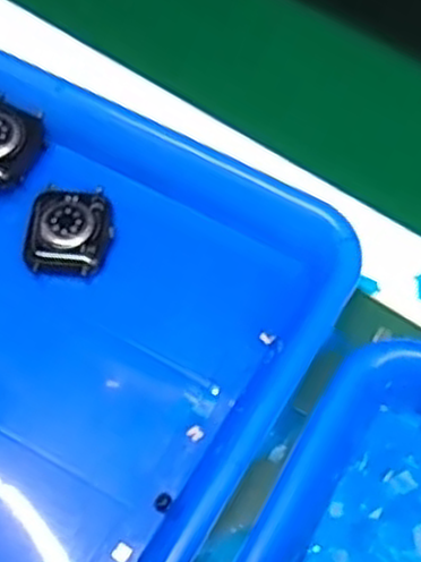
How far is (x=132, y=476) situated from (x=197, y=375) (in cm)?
5.3

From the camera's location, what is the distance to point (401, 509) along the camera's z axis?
0.33 metres

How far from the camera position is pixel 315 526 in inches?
12.57

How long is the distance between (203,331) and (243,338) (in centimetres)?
1.9

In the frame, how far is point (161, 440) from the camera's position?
0.34m

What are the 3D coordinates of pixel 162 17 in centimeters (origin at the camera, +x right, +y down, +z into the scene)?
(-5.9, -31.7, 106.3)

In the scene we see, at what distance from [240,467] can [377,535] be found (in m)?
0.06

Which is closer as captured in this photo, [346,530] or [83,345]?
[346,530]

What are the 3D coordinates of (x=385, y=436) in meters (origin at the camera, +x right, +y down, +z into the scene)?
(0.072, 0.064, 0.342)

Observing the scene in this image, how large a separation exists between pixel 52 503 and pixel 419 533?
14.5 cm

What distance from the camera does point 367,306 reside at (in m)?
0.38

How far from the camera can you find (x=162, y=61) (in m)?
1.09

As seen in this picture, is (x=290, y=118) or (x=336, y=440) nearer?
(x=336, y=440)

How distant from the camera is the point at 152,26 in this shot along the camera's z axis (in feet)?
3.49

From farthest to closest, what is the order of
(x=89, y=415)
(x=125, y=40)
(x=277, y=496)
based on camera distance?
(x=125, y=40) > (x=89, y=415) > (x=277, y=496)

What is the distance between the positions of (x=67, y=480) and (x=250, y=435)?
0.08 metres

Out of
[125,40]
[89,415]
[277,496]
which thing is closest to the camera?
[277,496]

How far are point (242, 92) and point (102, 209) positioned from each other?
78.6cm

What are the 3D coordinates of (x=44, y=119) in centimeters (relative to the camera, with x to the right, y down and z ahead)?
(-8.0, -7.6, 41.1)

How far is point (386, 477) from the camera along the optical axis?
333 millimetres

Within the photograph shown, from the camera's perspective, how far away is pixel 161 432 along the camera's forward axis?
1.125 feet

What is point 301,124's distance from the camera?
1152 mm

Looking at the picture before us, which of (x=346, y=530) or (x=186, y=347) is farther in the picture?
(x=186, y=347)
